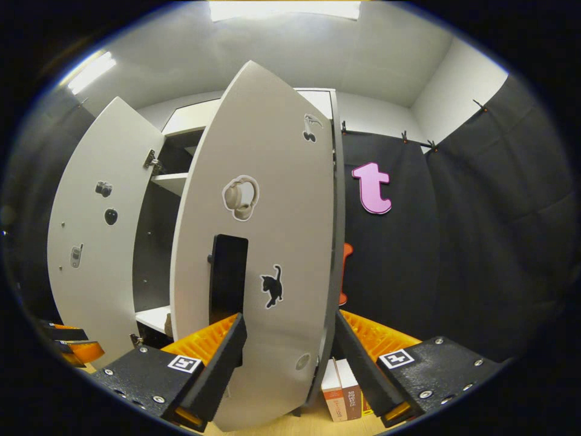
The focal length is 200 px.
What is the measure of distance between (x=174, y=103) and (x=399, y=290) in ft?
8.607

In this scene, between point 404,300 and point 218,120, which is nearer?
point 218,120

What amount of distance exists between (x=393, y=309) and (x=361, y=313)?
14.7cm

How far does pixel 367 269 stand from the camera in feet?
2.407

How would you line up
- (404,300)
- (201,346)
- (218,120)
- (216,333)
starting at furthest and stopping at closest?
(404,300) → (218,120) → (216,333) → (201,346)

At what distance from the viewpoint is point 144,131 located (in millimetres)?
362

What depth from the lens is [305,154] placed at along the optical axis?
0.303 m

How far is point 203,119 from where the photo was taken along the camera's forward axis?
45.1 cm

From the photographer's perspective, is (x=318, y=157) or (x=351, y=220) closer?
(x=318, y=157)

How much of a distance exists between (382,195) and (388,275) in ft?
1.339

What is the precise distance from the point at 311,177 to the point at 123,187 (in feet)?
1.461

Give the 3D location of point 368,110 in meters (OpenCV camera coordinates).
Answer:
(0.743, -1.162, 1.453)

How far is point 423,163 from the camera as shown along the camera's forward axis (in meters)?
0.800

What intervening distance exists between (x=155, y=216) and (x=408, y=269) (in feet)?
3.182

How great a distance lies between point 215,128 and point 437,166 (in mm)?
1045

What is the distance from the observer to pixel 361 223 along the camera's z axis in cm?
79.7

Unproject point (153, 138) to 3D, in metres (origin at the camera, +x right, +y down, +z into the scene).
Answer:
(-0.391, -0.264, 0.402)

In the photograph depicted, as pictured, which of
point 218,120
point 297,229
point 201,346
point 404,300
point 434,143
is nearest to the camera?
point 201,346

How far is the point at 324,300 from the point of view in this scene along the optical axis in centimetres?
29.3

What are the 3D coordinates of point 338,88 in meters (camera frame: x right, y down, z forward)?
(0.507, -1.551, 1.539)

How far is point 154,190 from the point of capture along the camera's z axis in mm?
462

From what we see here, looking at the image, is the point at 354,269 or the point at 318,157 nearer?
the point at 318,157

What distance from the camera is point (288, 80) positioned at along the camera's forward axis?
1517 millimetres
